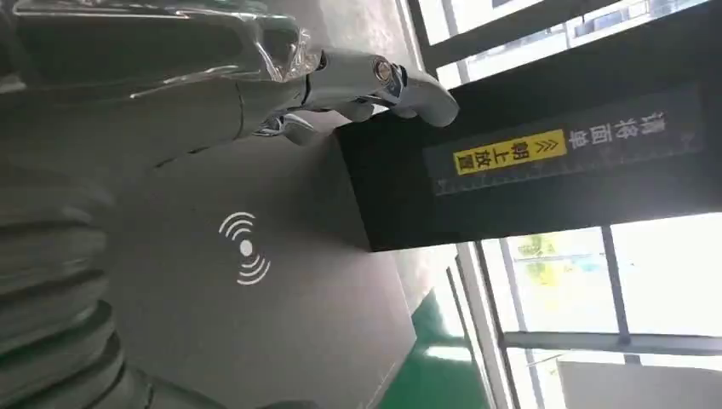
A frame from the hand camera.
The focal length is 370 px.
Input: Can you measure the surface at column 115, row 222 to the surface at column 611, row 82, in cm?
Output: Around 34.2 centimetres
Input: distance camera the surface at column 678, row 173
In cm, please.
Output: Around 26.8 centimetres
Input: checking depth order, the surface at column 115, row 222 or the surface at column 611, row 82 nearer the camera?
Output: The surface at column 115, row 222
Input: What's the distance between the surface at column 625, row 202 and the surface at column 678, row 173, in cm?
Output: Around 3.9 centimetres
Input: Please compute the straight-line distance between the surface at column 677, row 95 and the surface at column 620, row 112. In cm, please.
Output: Around 3.4 centimetres
